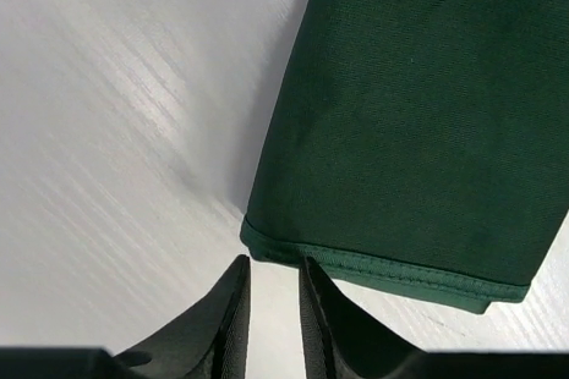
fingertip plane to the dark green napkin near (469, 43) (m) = 0.025
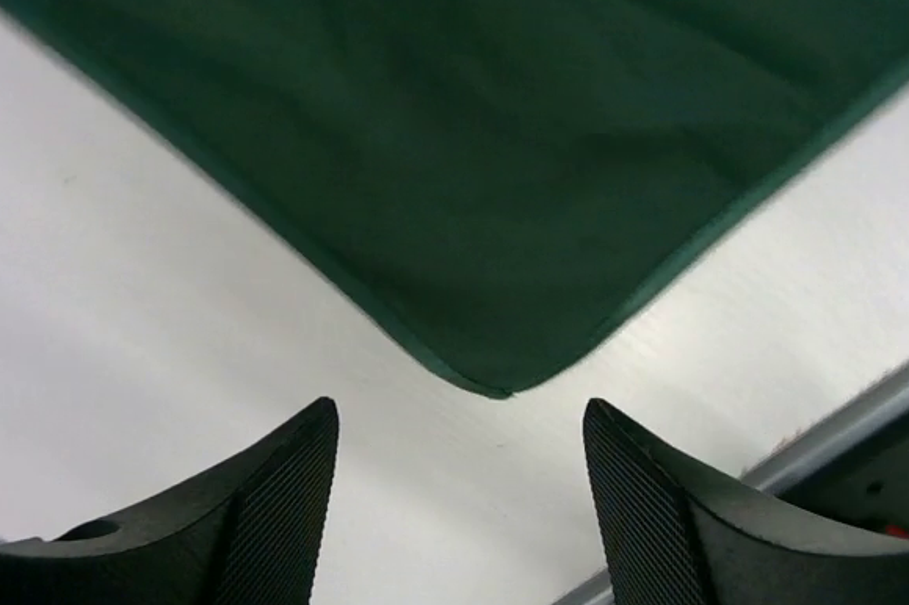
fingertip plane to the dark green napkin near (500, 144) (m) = 0.095
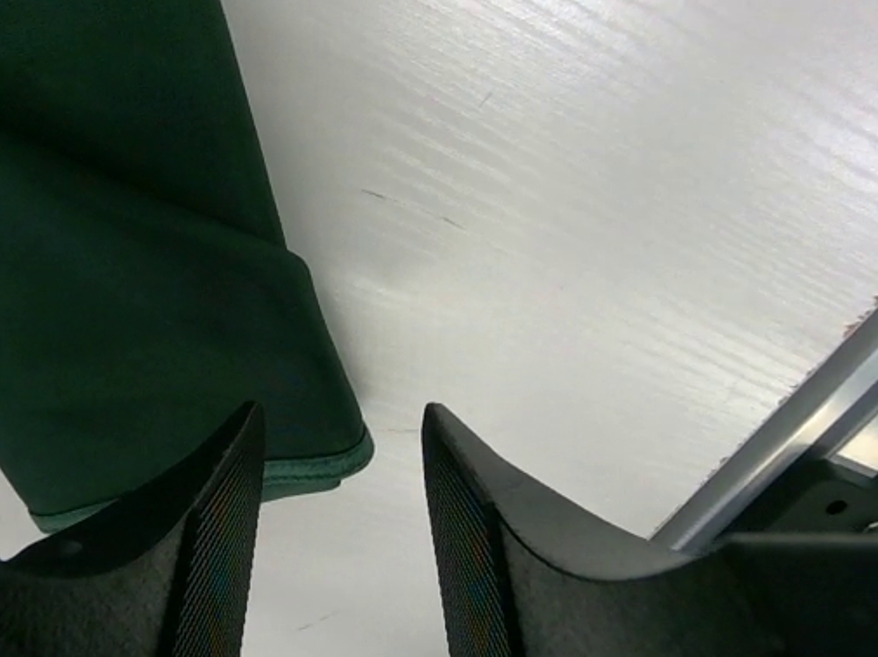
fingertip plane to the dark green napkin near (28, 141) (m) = 0.034
